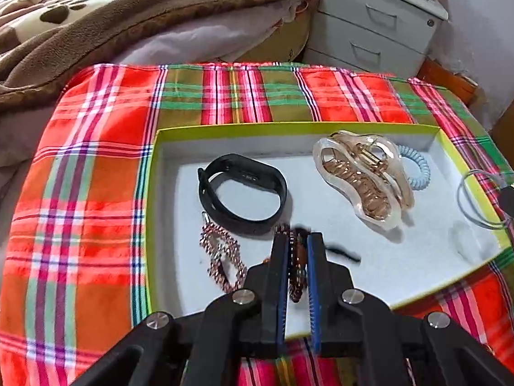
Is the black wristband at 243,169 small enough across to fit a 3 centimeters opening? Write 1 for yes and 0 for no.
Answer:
0
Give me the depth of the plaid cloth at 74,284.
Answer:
About 12.7 centimeters from the camera.
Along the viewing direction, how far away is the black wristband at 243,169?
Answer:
20.1 centimeters, roughly.
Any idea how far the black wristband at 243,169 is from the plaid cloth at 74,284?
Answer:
Straight line: 14.9 centimeters.
